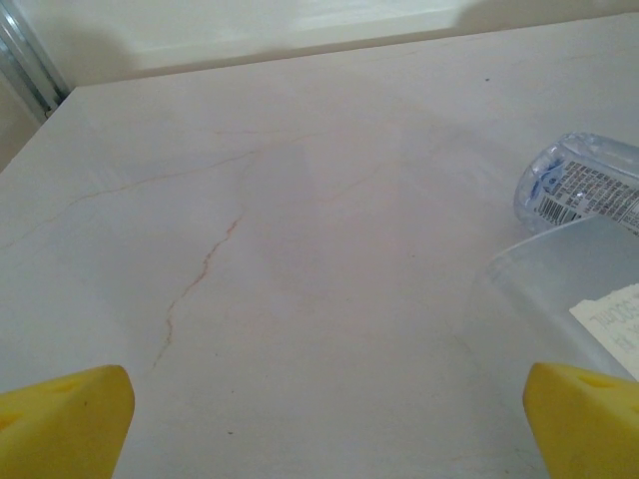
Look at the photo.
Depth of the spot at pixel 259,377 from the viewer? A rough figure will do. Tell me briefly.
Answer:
Estimated at 17 centimeters.
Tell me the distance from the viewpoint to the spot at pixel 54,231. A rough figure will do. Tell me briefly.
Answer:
Estimated at 25 centimeters.
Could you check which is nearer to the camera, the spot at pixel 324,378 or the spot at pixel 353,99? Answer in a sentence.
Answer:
The spot at pixel 324,378 is closer to the camera.
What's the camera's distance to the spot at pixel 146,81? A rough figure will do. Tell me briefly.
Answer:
About 39 centimeters from the camera.
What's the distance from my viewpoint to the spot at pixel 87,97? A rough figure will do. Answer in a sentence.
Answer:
It's roughly 38 centimeters from the lens.
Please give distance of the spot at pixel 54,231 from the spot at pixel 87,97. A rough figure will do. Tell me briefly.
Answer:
Around 20 centimeters, point to point.
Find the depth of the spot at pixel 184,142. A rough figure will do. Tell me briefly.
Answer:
Around 30 centimeters.
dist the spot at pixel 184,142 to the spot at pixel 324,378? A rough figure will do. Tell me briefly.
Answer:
approx 22 centimeters
